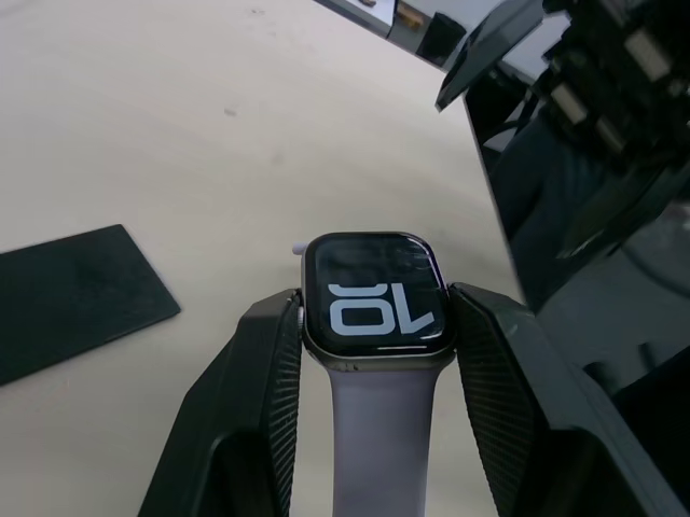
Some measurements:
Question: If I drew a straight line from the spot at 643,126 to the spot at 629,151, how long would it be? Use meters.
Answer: 0.011

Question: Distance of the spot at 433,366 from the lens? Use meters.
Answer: 0.088

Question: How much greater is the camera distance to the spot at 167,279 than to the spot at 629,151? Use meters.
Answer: 0.046

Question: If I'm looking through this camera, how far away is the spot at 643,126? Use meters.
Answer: 0.150

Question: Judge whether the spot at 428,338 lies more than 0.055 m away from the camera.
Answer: Yes.

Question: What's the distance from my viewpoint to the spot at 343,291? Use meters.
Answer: 0.099

